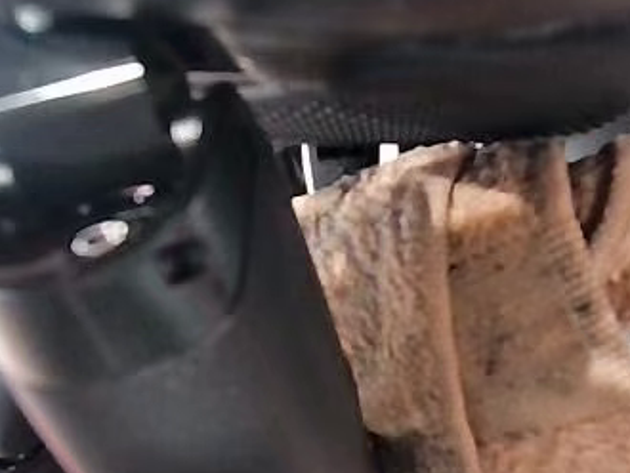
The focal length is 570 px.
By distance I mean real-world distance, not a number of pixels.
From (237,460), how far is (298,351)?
1.6cm

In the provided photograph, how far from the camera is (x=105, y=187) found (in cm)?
6.0

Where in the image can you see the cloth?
[535, 342]

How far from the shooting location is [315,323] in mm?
73

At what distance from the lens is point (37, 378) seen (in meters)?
0.063

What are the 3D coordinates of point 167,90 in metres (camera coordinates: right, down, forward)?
(-0.014, -0.013, 0.058)

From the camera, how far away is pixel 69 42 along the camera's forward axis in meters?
0.055

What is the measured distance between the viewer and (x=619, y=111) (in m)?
0.068

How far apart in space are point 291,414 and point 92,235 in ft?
0.101

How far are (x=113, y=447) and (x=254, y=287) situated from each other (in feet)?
0.085

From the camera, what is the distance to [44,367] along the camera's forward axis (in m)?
0.062

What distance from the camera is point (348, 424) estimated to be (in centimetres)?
7.9

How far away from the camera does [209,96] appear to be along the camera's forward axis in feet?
0.201

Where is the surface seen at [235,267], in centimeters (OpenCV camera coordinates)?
(-0.8, 0.3, 6.1)
